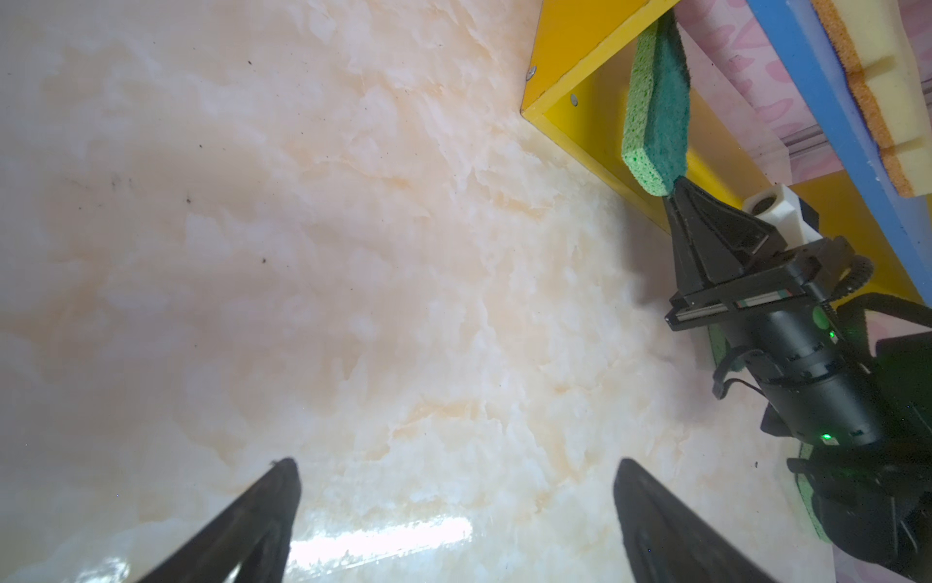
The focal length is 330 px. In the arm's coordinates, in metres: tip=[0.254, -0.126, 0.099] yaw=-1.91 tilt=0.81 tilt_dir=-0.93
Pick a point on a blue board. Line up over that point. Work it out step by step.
Blue board: at (788, 19)
Where the gripper would land: (361, 423)
Error right in the image ≈ 0.168 m
Error up in the image ≈ 0.193 m
Image right, in the arm's axes = (cos(yaw), sin(yaw)) = (cos(-1.91), sin(-1.91)) = (-0.333, -0.943)
Image up, in the arm's axes = (-sin(yaw), cos(yaw)) = (0.943, -0.333)
Move = error right * image right + error up * image up = 0.168 * (-0.333, -0.943) + 0.193 * (0.943, -0.333) = (0.126, -0.223) m
Goal = tip + move = (0.254, -0.126) + (0.126, -0.223) = (0.380, -0.349) m
Length of the move = sqrt(0.126^2 + (-0.223)^2) = 0.256 m
Lined up before moving (within 0.02 m)? 0.256 >= 0.02, so no
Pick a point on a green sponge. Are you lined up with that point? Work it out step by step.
Green sponge: at (655, 142)
Where the gripper would land: (361, 423)
Error right in the image ≈ 0.180 m
Error up in the image ≈ 0.173 m
Image right, in the arm's axes = (cos(yaw), sin(yaw)) = (cos(-1.91), sin(-1.91)) = (-0.333, -0.943)
Image up, in the arm's axes = (-sin(yaw), cos(yaw)) = (0.943, -0.333)
Move = error right * image right + error up * image up = 0.180 * (-0.333, -0.943) + 0.173 * (0.943, -0.333) = (0.103, -0.227) m
Goal = tip + move = (0.254, -0.126) + (0.103, -0.227) = (0.357, -0.353) m
Length of the move = sqrt(0.103^2 + (-0.227)^2) = 0.249 m
Lined up (within 0.02 m)? 0.249 >= 0.02, so no
